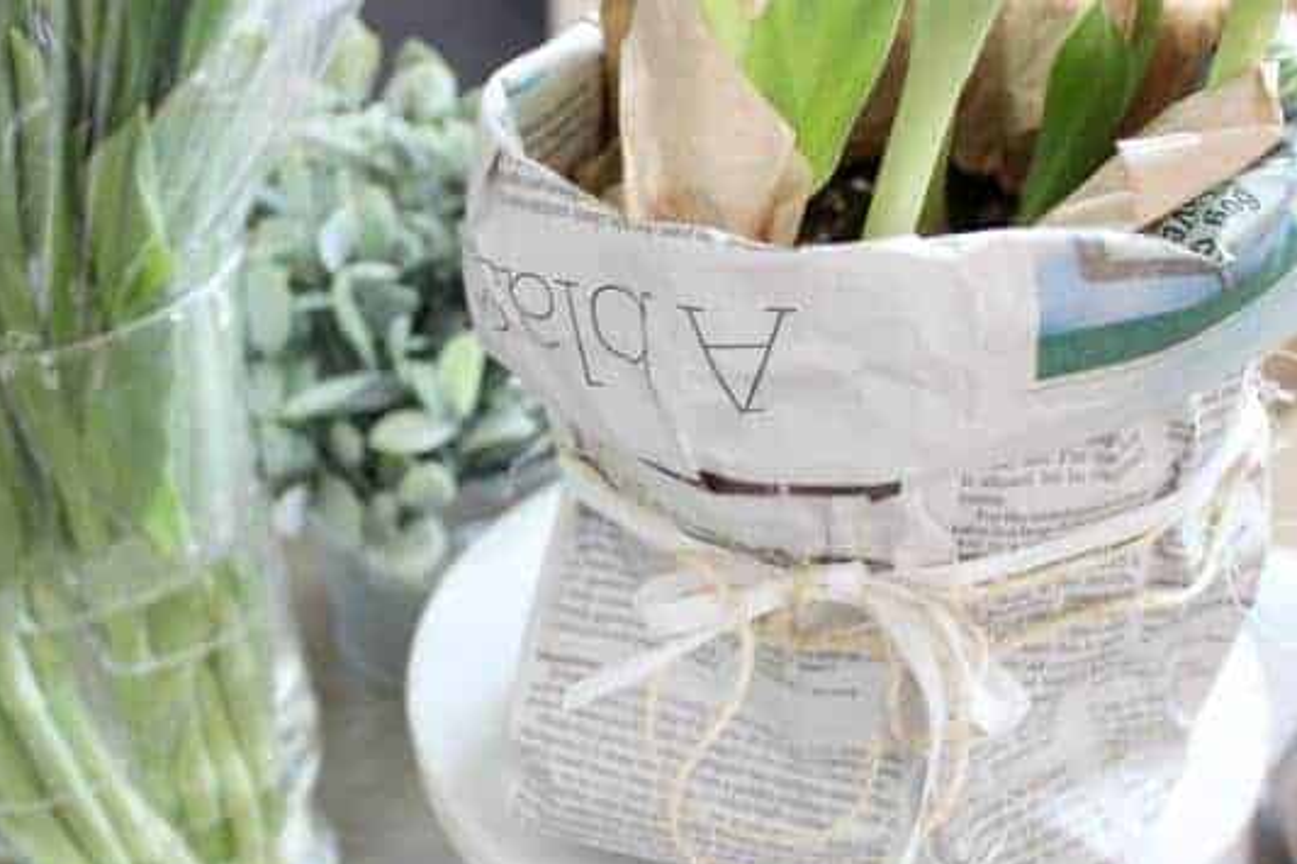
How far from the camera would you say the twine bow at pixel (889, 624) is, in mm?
approximately 529 millimeters

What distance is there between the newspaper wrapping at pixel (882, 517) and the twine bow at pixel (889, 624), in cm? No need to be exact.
approximately 3 centimeters

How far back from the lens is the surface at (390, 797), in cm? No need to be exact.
approximately 74 centimeters

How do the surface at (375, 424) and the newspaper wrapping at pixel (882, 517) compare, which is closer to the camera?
the newspaper wrapping at pixel (882, 517)

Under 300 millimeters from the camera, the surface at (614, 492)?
nope

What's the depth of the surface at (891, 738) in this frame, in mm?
approximately 547 millimeters

